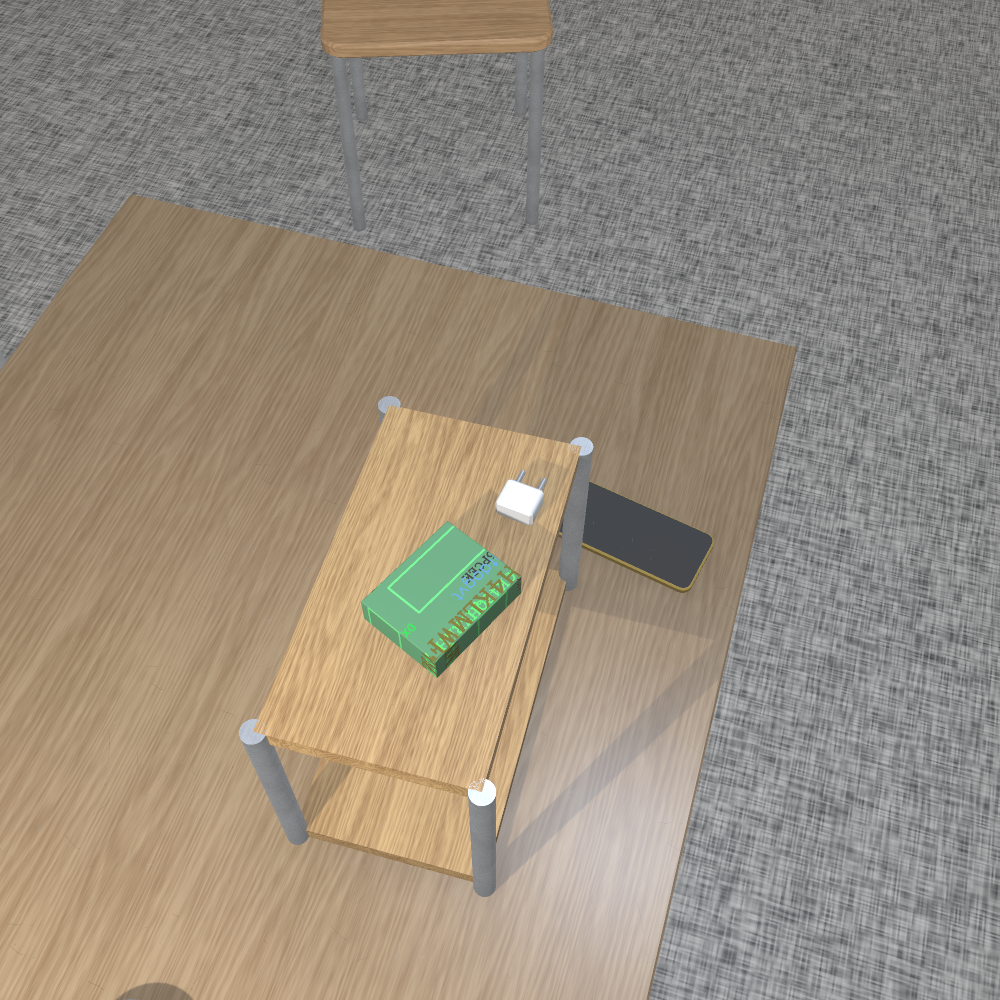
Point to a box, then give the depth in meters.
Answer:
(441, 598), 0.846 meters

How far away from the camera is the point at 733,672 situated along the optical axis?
1.908 m

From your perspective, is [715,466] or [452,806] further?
[715,466]

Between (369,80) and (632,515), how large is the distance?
6.512ft

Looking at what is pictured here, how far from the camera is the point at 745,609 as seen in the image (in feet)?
6.481

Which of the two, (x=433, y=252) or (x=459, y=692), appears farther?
(x=433, y=252)

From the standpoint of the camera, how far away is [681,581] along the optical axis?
1.140m

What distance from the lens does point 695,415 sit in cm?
126.9

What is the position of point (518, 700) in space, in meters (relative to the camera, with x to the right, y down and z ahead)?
(0.017, 0.186, 1.056)

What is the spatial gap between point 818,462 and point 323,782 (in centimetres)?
140.8

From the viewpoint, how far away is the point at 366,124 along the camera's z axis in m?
2.711

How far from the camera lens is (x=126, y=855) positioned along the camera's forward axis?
3.256ft

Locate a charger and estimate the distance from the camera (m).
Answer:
(520, 500), 0.907 m

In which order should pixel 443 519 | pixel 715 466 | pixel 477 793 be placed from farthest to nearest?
pixel 715 466
pixel 443 519
pixel 477 793

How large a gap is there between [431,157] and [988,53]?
1.447 meters

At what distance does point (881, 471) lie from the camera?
7.028ft

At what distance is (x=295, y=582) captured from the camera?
1.147m

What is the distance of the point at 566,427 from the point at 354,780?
458 millimetres

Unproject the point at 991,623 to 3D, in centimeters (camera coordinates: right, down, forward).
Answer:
(84.5, 21.2, 196.1)
